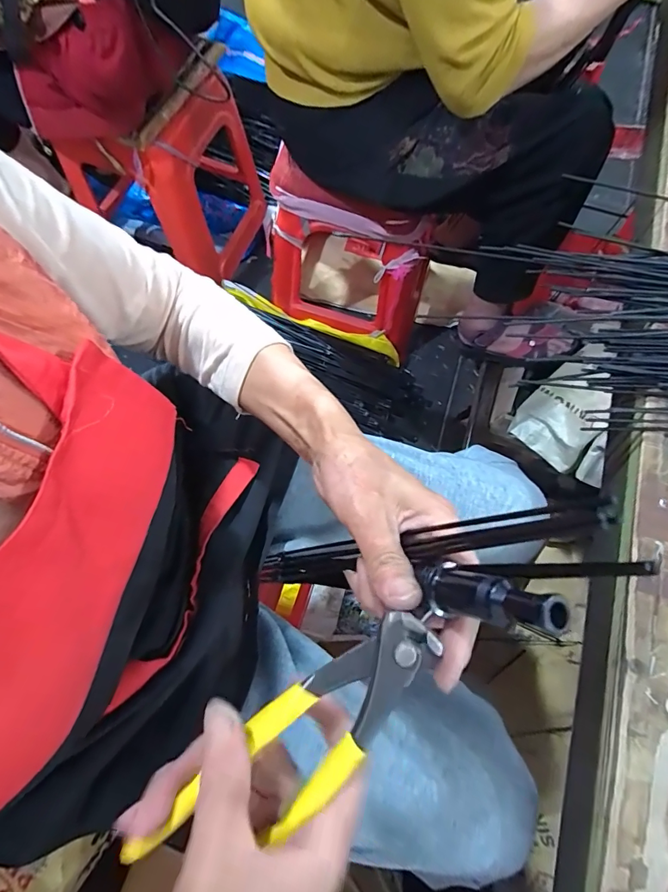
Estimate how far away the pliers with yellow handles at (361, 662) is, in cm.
19.0
